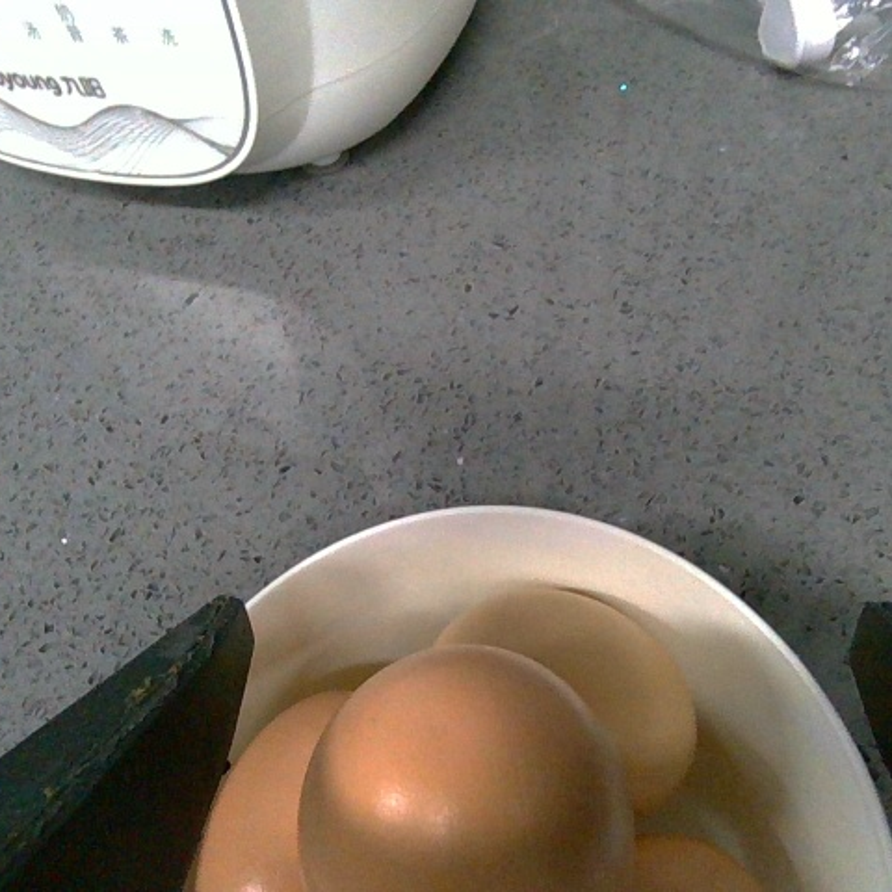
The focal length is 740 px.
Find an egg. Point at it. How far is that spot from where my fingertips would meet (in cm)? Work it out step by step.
Where the fingertips would meet: pixel (537, 621), depth ≈ 10.0 cm
Egg: pixel (467, 775), depth ≈ 7.8 cm
Forward = object depth - fingertip depth = 7.8 - 10.0 = -2.2 cm
Right of the fingertips ≈ -0.9 cm
Down from the fingertips ≈ 1.2 cm
Distance = √(forward² + right² + down²) = √((-2.2)² + (-0.9)² + 1.2²) = 2.7 cm
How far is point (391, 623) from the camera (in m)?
0.143
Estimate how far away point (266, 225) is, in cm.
26.6
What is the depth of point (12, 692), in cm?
17.8
